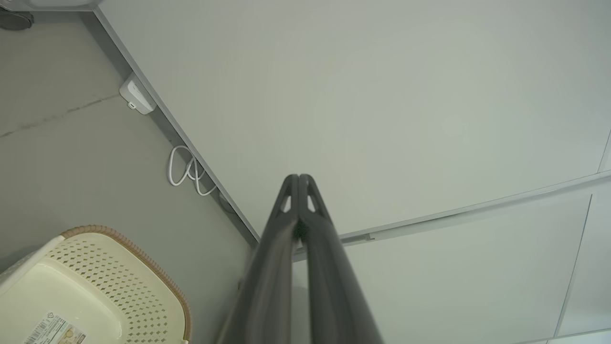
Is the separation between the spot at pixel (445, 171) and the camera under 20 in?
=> No
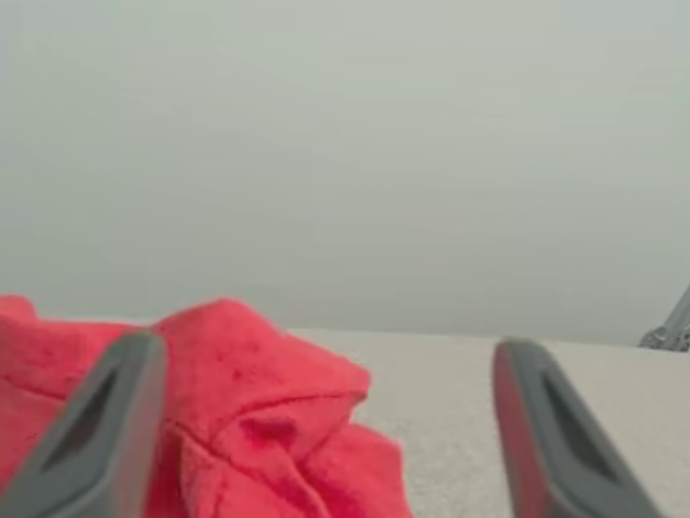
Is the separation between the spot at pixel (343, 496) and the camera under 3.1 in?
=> No
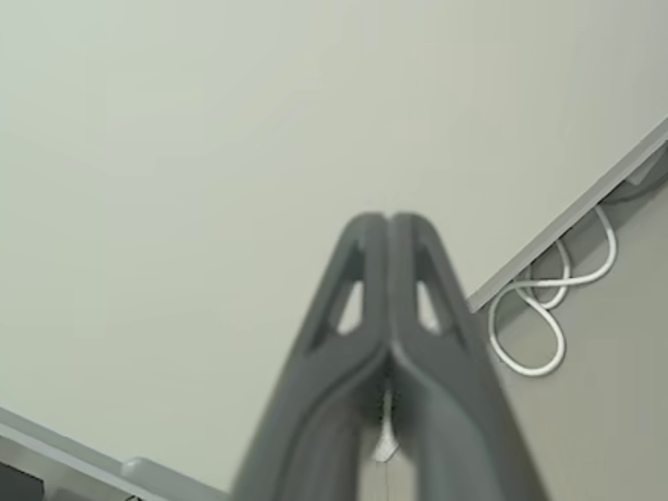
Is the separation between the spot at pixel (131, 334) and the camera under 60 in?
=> Yes
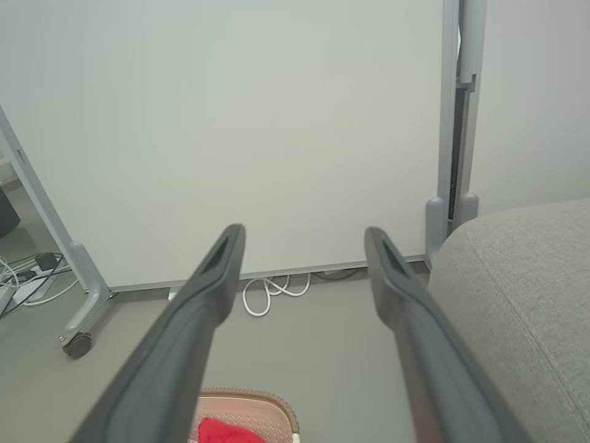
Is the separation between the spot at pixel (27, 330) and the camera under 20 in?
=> No
